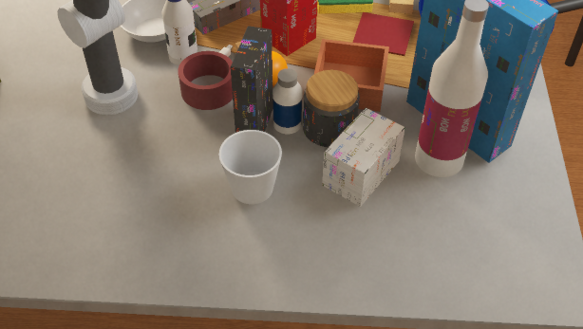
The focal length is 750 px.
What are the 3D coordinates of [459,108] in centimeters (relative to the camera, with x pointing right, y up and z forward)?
(23.2, 7.8, 103.8)

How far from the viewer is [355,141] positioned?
1094 mm

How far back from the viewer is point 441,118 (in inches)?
41.76

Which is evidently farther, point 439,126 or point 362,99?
point 362,99

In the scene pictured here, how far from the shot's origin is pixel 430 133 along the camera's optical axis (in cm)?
109.7

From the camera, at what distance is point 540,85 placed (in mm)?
1286

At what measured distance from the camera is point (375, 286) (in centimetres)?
102.8

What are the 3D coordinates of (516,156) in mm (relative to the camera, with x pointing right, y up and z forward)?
(354, 12, 1181)

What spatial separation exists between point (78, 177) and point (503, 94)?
0.646m

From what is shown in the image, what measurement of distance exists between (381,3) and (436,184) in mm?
445

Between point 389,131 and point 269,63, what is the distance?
212 millimetres

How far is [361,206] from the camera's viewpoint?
3.665 ft

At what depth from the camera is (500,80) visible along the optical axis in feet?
3.461

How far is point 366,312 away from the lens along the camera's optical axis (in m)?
1.003

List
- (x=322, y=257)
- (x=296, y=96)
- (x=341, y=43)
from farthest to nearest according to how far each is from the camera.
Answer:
(x=341, y=43)
(x=296, y=96)
(x=322, y=257)

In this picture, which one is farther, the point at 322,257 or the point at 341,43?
the point at 341,43

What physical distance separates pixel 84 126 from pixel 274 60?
32.9 centimetres
